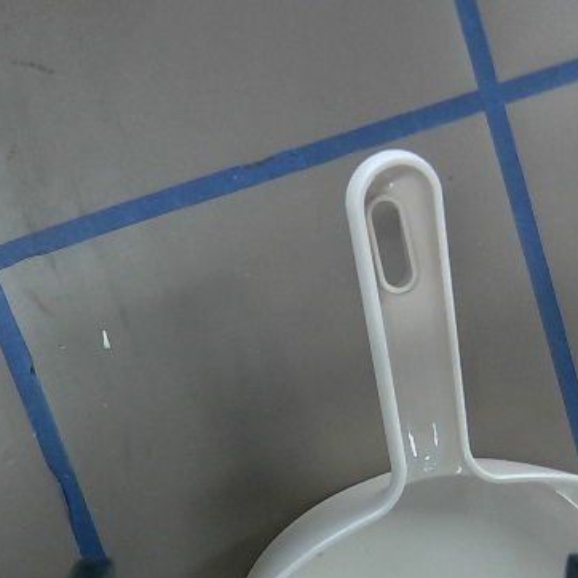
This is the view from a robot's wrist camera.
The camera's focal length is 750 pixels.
From the fingertips, the distance to the handle at <395, 195> comes to 15.6 cm.
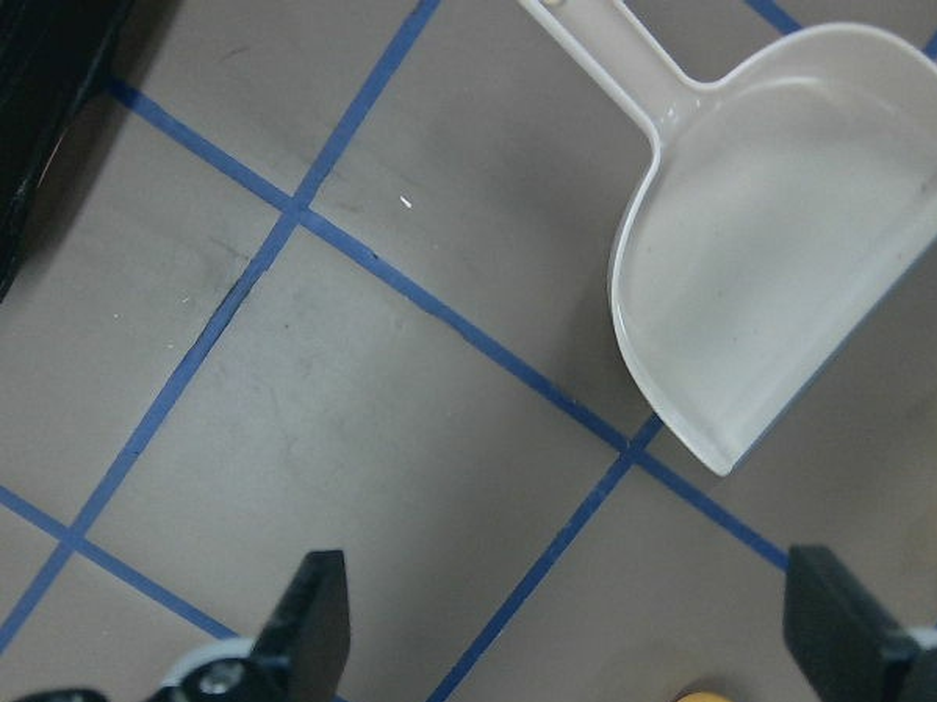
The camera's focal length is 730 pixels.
From the fingertips, the distance to the handle at <599, 32> comes to 32.9 cm.
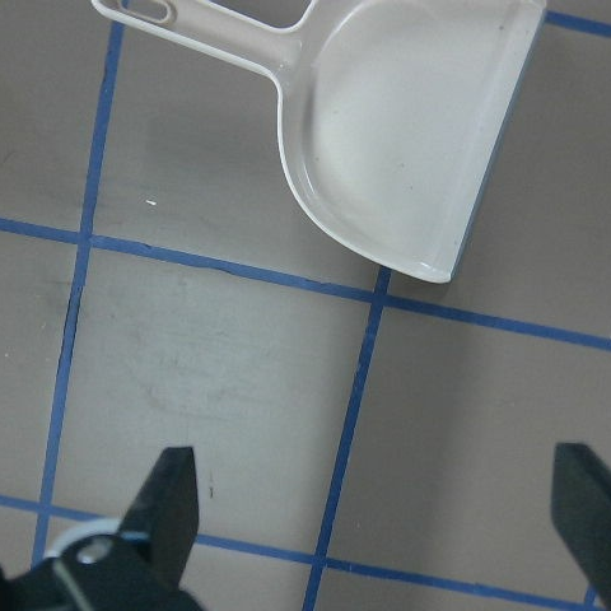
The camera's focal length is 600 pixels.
From the fingertips, the distance to the handle at <209, 28> comes to 39.3 cm.
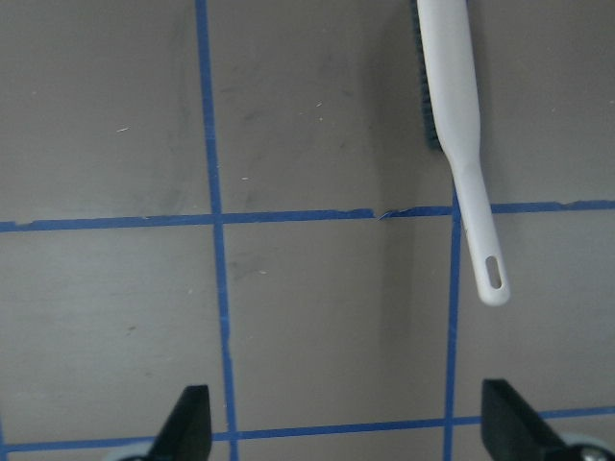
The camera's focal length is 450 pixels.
From the fingertips, the distance to the handle at <485, 254> comes to 25.1 cm.
